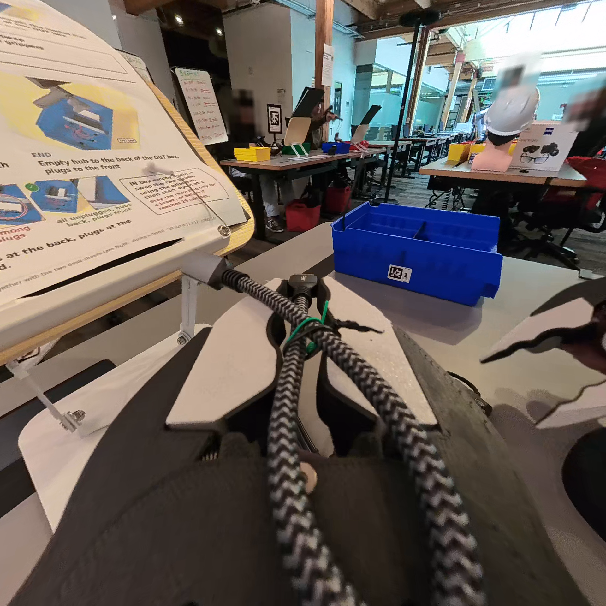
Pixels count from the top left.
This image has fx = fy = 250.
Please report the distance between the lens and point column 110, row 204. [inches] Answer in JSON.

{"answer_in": 8.0}

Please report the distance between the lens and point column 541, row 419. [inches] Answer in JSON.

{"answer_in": 8.8}

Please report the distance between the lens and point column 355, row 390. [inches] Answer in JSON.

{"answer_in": 2.8}

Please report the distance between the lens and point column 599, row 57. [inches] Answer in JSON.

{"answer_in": 172.7}

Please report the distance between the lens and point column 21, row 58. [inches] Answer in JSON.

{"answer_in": 8.2}

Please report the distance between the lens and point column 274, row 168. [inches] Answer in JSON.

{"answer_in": 82.3}

